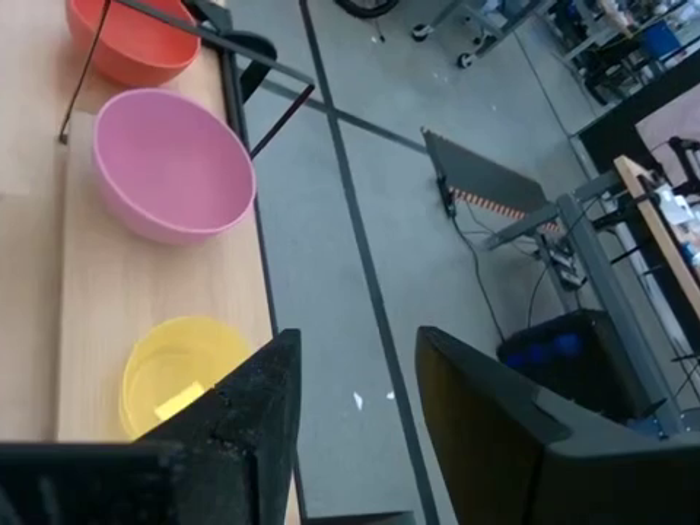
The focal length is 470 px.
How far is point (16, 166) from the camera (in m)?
0.440
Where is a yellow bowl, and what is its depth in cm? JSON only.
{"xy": [194, 349], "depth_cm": 40.4}
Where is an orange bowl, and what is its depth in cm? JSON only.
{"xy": [136, 35], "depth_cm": 58.1}
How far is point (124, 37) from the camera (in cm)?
57.6
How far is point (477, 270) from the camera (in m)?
2.555
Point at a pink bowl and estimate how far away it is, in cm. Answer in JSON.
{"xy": [178, 187], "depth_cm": 46.9}
